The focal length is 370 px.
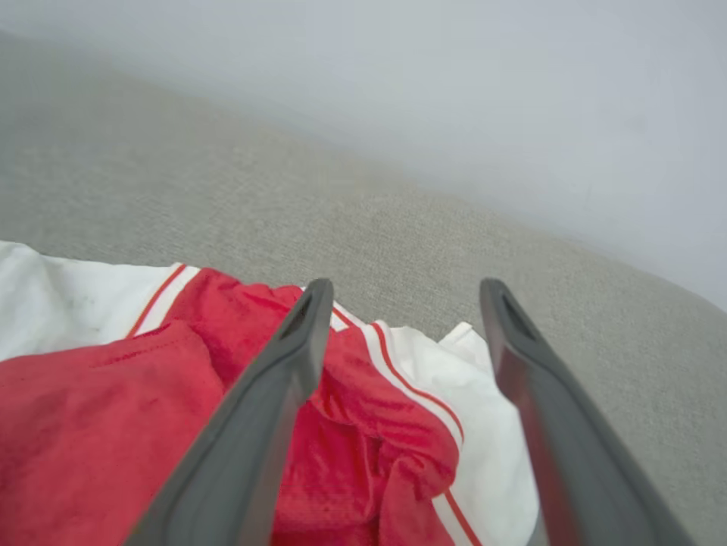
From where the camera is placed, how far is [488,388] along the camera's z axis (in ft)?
0.689

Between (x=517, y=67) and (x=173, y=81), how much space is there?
49.2 cm

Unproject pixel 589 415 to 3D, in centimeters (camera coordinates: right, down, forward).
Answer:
(4.1, 2.6, 6.3)

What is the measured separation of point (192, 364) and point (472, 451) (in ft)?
0.506

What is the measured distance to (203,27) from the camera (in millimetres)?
489

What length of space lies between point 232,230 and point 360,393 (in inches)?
6.55

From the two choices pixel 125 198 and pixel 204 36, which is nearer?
pixel 125 198

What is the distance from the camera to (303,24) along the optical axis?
0.437 metres

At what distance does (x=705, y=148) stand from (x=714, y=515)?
0.366 metres

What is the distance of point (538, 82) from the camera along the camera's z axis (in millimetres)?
382

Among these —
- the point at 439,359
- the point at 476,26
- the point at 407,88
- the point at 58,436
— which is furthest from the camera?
the point at 407,88

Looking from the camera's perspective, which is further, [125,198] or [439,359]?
[125,198]

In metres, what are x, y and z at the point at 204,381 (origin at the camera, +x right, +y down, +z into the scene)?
(-0.072, 0.049, 0.176)

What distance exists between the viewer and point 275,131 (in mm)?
369

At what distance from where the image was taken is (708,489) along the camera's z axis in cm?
21.0

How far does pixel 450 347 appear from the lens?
0.238 m

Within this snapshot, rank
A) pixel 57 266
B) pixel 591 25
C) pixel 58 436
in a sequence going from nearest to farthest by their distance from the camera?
pixel 58 436 < pixel 57 266 < pixel 591 25

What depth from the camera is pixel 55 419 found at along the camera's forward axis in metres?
0.153

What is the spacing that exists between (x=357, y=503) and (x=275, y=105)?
517 mm

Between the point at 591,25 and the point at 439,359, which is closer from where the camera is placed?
the point at 439,359

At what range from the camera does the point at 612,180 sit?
1.391 feet

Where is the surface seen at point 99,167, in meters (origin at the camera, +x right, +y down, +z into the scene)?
(-0.196, -0.079, 0.290)

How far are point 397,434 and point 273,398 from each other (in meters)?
0.098
